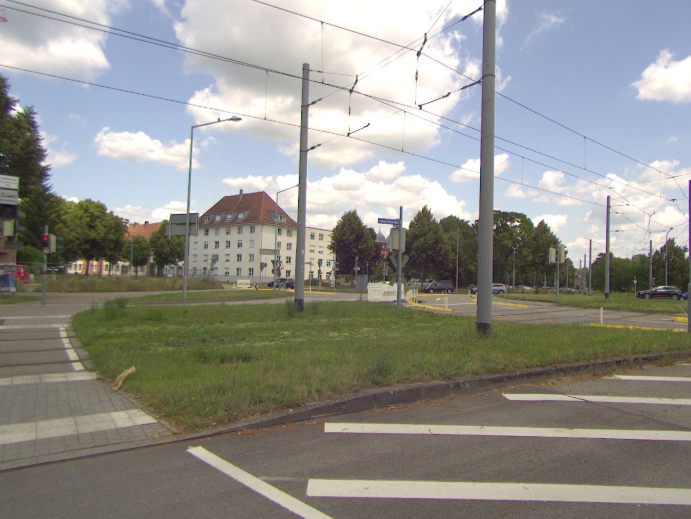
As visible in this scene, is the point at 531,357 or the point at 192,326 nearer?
the point at 531,357

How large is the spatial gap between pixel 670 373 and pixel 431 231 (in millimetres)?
63024

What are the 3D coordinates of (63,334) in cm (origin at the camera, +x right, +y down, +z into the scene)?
(-598, 152, 1025)

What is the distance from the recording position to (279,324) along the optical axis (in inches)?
496

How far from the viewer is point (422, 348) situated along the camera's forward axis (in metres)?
7.28

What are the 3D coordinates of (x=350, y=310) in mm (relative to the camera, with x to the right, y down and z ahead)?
(200, 1823, 17952)

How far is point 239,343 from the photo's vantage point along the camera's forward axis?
28.3 feet

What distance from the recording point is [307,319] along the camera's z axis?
45.3 feet

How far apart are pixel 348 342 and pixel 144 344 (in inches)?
146

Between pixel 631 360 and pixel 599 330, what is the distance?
277cm

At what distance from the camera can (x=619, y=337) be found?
9.03 m

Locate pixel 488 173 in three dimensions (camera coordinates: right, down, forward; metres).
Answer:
(3.11, -1.79, 10.45)

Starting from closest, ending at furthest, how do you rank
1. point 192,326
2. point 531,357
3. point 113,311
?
point 531,357 < point 192,326 < point 113,311

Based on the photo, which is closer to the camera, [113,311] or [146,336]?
[146,336]

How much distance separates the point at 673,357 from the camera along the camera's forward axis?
8450 mm

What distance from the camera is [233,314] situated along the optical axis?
15130 mm

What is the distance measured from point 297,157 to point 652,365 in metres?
12.8

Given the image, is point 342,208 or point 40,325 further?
point 342,208

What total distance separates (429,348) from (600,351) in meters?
2.78

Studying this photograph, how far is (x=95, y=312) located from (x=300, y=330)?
697 cm

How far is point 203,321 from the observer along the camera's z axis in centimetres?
1292

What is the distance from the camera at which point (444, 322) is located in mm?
14049

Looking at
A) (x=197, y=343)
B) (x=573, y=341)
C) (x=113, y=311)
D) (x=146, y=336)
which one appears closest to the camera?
(x=573, y=341)
